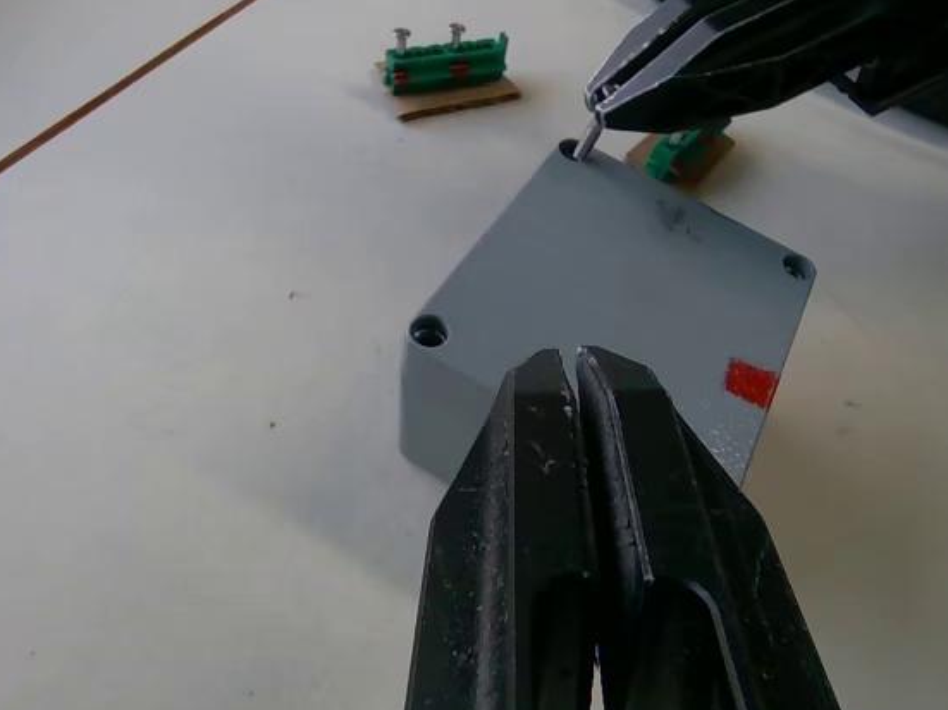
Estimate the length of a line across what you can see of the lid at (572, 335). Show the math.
True size ≈ 7.2 cm
Edges: (438, 287), (769, 405)
Size in pixels = √((769 - 438)² + (405 - 287)²) = 351 px
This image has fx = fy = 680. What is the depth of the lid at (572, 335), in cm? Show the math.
Distance from the camera = focal length · true size / size in pixels = 680 · 7.2 / 351 = 13.9 cm
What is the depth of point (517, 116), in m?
0.262
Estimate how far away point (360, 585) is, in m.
0.158
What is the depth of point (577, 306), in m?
0.145
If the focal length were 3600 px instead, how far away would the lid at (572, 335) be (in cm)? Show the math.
Distance from the camera = focal length · true size / size in pixels = 3600 · 7.2 / 351 = 73.8 cm
